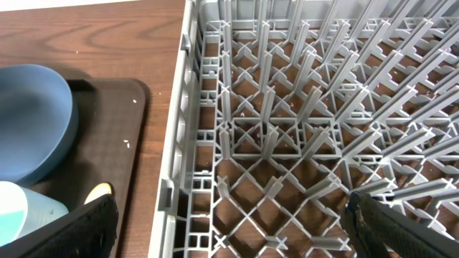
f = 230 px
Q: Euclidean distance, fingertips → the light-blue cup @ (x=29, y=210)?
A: ~24.2 centimetres
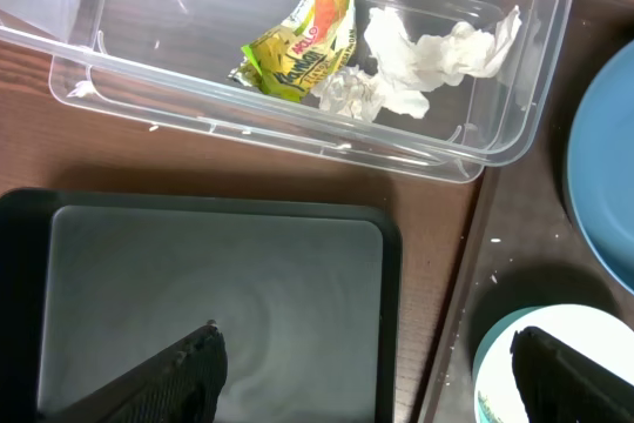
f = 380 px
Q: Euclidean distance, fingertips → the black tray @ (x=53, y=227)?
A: ~30.1 centimetres
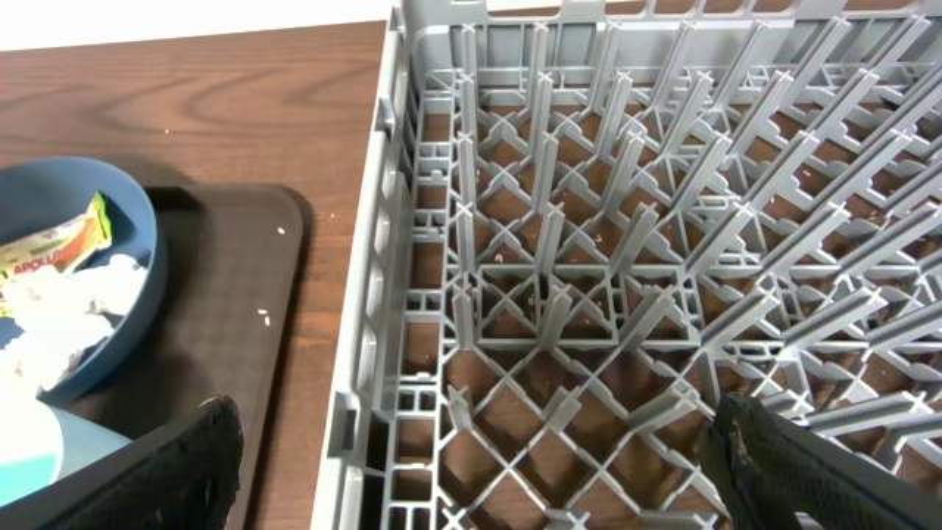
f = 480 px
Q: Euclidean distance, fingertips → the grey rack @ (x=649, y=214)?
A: ~21.1 centimetres
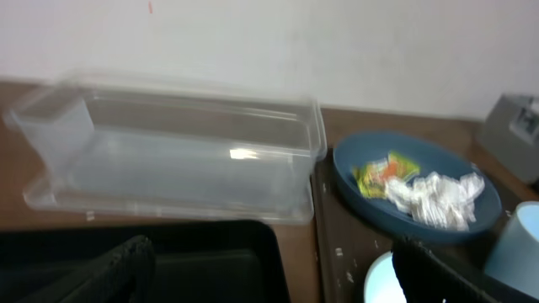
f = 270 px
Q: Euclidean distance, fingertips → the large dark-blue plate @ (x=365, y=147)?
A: ~36.3 centimetres
